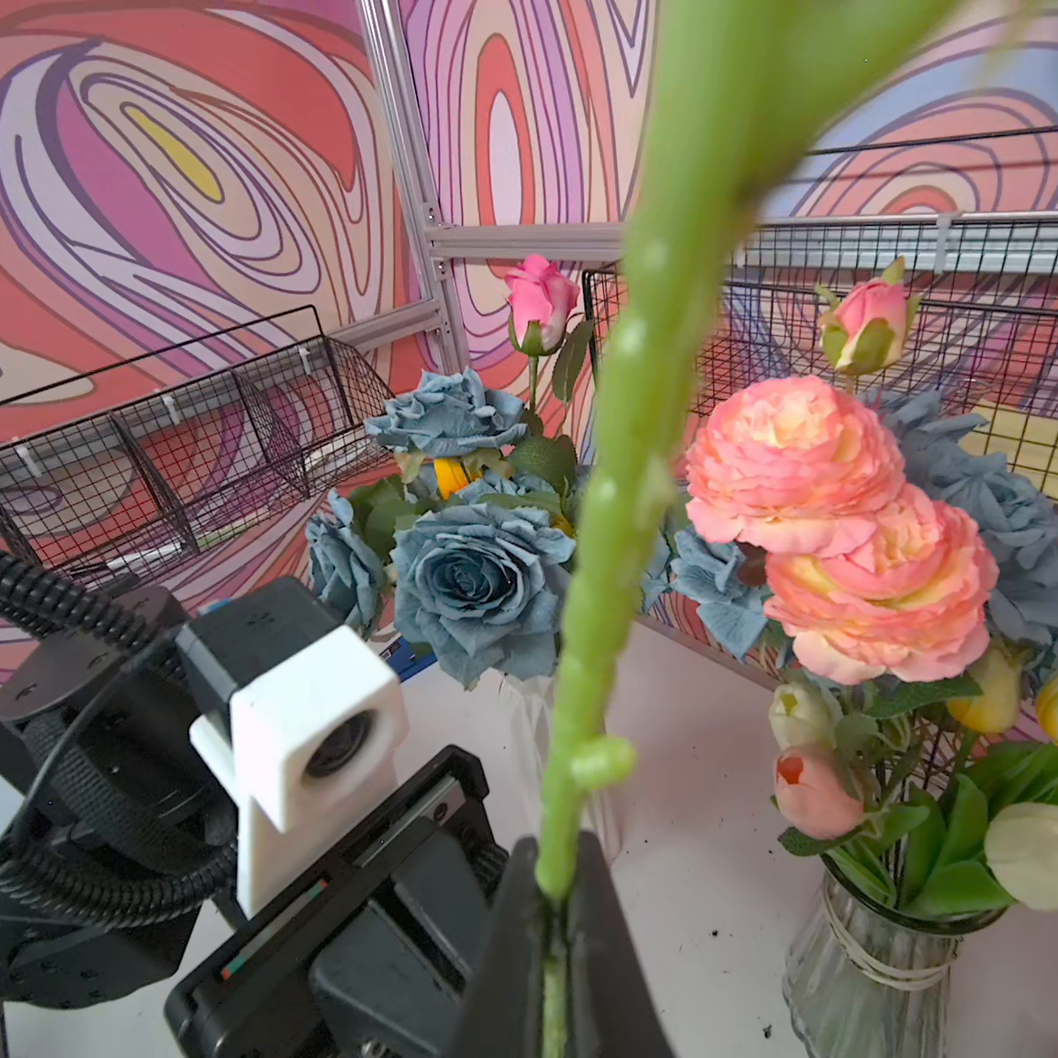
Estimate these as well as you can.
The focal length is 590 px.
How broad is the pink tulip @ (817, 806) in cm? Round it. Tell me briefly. About 3 centimeters.
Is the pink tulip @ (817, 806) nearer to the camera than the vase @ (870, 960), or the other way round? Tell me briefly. The pink tulip is nearer the lens.
